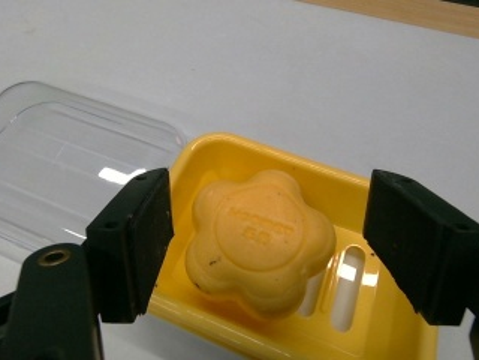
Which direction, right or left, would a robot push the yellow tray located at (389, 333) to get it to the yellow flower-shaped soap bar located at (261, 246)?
left

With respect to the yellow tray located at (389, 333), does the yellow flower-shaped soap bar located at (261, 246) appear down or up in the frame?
up

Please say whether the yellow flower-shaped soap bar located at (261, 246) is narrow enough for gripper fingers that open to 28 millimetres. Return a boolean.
false

